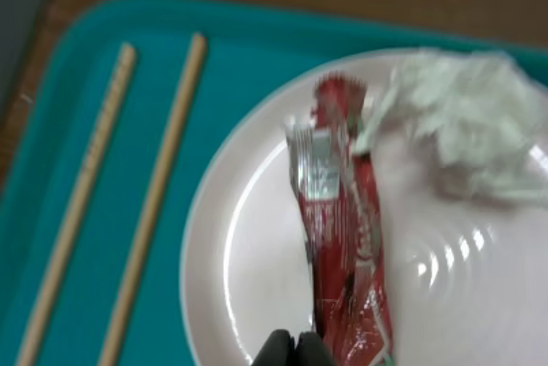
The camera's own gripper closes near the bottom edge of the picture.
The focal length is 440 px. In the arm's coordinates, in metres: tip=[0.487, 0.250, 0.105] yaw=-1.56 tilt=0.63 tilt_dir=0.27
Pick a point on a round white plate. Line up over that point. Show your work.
Round white plate: pixel (525, 286)
Going straight down, the gripper lands at: (332, 318)
Offset right in the picture ≈ 0.077 m
Offset up in the picture ≈ 0.013 m
Picture right, in the arm's axes = (cos(yaw), sin(yaw)) = (cos(-1.56), sin(-1.56)) = (0.011, -1.000)
Picture up, in the arm's axes = (-sin(yaw), cos(yaw)) = (1.000, 0.011)
Move = offset right × picture right + offset up × picture up = 0.077 × (0.011, -1.000) + 0.013 × (1.000, 0.011) = (0.014, -0.077) m
Target = tip + move = (0.487, 0.250) + (0.014, -0.077) = (0.501, 0.173) m
Distance to move = √(0.014² + (-0.077)²) = 0.078 m
Lined up already (within 0.02 m)? 0.078 ≥ 0.02, so no
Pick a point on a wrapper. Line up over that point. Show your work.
Wrapper: pixel (356, 272)
Going straight down, the gripper lands at: (332, 318)
Offset right in the picture ≈ 0.010 m
Offset up in the picture ≈ 0.018 m
Picture right, in the arm's axes = (cos(yaw), sin(yaw)) = (cos(-1.56), sin(-1.56)) = (0.011, -1.000)
Picture up, in the arm's axes = (-sin(yaw), cos(yaw)) = (1.000, 0.011)
Move = offset right × picture right + offset up × picture up = 0.010 × (0.011, -1.000) + 0.018 × (1.000, 0.011) = (0.018, -0.010) m
Target = tip + move = (0.487, 0.250) + (0.018, -0.010) = (0.505, 0.240) m
Distance to move = √(0.018² + (-0.010)²) = 0.021 m
Lined up already (within 0.02 m)? 0.021 ≥ 0.02, so no
